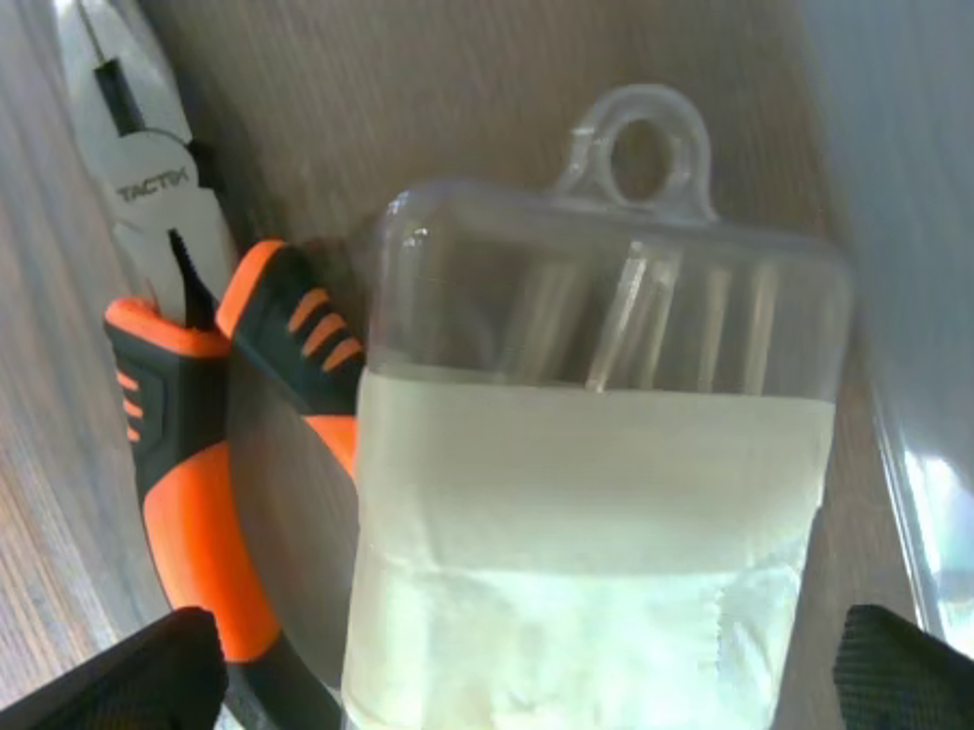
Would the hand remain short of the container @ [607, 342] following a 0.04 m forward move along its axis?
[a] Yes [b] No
b

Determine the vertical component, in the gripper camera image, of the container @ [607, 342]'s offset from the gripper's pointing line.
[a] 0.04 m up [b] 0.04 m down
a

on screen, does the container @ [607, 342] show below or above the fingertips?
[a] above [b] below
a

